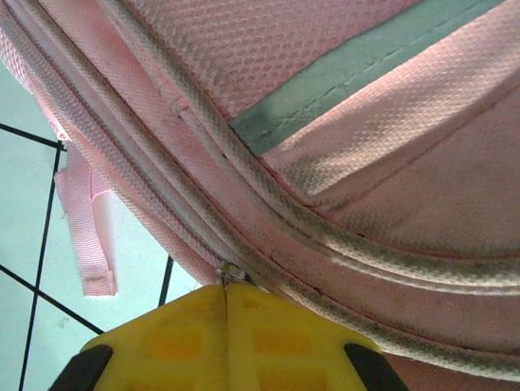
How far left or right, up or down, and forward or back must the fingertips move to reach the large pale pink fabric backpack at (341, 30) (mm)? Number only. Use signs: + is right and down and forward.
25, -63, 19
